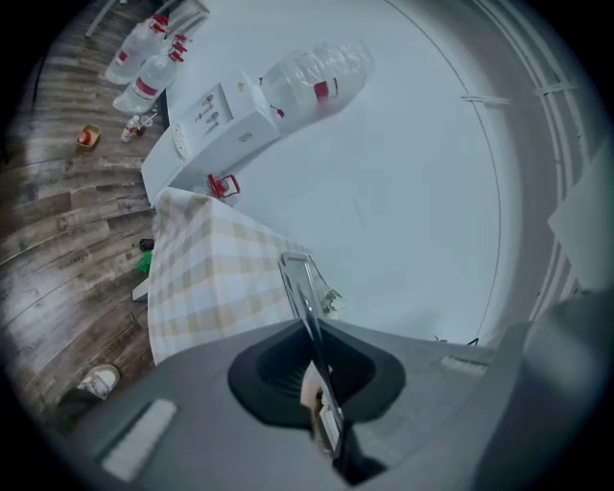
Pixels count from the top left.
The depth of the rack located at column 305, row 286 is 0.51 m.
The point at column 224, row 293 appears at a camera distance of 0.19 m.
The point at column 331, row 151 and the point at column 185, row 194 differ in depth, and the closer of them is the point at column 185, row 194.
For the point at column 429, row 201 versus the point at column 221, row 135, the deeper object is the point at column 429, row 201.
